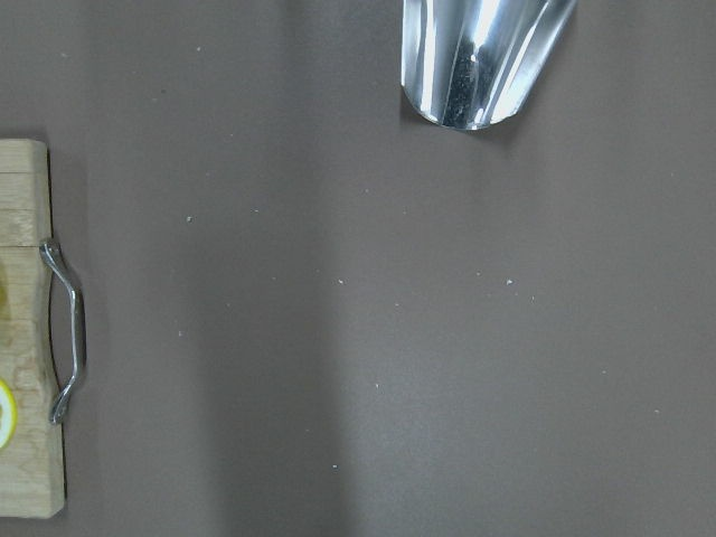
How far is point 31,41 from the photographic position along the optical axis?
322 millimetres

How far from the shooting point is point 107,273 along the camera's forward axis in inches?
13.06

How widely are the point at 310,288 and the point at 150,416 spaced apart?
136 mm

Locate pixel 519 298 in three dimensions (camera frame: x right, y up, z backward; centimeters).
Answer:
(9.8, -1.9, -31.8)

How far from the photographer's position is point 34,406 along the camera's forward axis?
324mm

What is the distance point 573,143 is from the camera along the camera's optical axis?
30.8 cm

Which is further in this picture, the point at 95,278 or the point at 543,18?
the point at 95,278

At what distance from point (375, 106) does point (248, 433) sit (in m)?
0.222

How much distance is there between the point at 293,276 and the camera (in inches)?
12.80

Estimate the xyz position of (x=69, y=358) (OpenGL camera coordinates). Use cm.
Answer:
(-18.9, -6.0, -33.6)

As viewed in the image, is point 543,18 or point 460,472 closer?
point 543,18

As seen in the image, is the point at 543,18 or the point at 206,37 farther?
the point at 206,37

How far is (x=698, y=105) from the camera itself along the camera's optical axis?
302 mm

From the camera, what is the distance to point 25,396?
1.061 ft

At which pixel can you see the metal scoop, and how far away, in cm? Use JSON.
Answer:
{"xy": [487, 56], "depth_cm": 28.8}

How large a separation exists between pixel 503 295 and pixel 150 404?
0.237 meters

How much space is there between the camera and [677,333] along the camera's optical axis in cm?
31.4

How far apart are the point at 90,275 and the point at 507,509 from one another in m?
0.306
